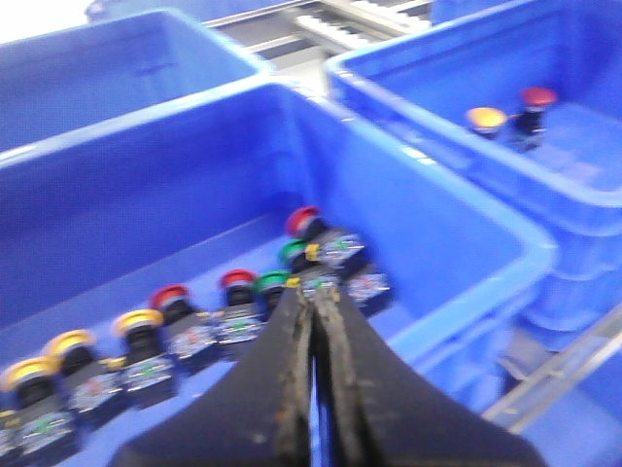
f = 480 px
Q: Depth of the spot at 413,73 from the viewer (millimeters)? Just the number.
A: 565
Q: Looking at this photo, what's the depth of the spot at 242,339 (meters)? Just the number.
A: 0.398
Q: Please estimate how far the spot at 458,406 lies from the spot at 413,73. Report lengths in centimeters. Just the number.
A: 54.3
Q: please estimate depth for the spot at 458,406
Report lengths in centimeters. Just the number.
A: 6.6
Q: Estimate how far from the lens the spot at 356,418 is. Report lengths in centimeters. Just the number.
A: 6.7
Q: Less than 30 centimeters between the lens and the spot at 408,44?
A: no
